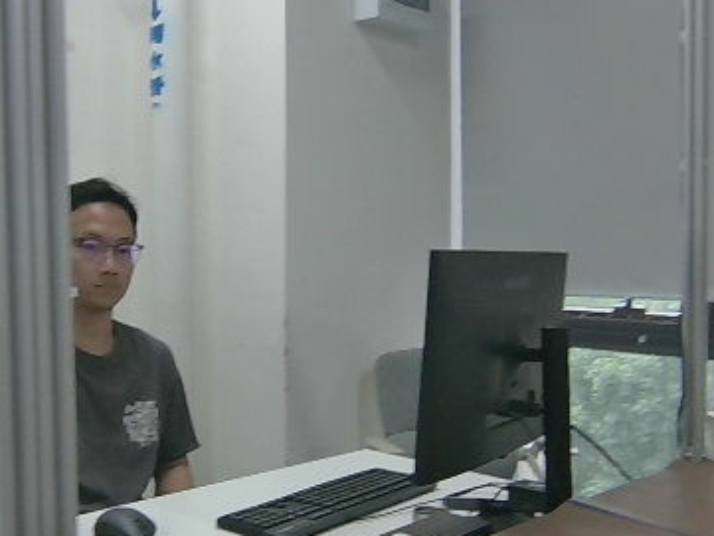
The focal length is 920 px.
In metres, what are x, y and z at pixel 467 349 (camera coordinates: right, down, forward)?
(0.153, 0.113, 1.286)

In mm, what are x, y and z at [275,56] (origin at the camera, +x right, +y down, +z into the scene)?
(-229, -596, 2594)

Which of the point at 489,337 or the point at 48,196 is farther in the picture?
the point at 489,337

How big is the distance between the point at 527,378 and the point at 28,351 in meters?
1.010

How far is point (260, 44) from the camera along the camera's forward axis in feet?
8.619

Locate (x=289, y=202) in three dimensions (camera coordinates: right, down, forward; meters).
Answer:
(-0.191, -0.184, 2.595)

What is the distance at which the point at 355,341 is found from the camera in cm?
283.7

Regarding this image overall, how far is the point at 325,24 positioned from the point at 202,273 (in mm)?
823

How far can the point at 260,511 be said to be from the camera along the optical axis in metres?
1.464

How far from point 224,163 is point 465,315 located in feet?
5.188

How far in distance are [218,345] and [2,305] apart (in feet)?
7.091

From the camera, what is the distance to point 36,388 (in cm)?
61.9

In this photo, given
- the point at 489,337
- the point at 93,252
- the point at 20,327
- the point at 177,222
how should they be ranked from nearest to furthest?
the point at 20,327 < the point at 489,337 < the point at 93,252 < the point at 177,222

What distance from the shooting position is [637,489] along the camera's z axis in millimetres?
1338

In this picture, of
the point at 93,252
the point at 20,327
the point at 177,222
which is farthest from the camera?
the point at 177,222

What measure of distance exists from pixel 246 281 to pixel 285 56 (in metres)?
0.651

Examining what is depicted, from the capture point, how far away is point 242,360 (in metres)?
2.688

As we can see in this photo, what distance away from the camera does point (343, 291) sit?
2.790 m

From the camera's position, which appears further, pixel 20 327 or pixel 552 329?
pixel 552 329

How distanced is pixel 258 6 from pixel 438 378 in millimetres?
1709

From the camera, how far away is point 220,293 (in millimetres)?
2733

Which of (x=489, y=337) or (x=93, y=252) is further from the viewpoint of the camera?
(x=93, y=252)

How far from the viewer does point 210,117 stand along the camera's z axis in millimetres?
2738
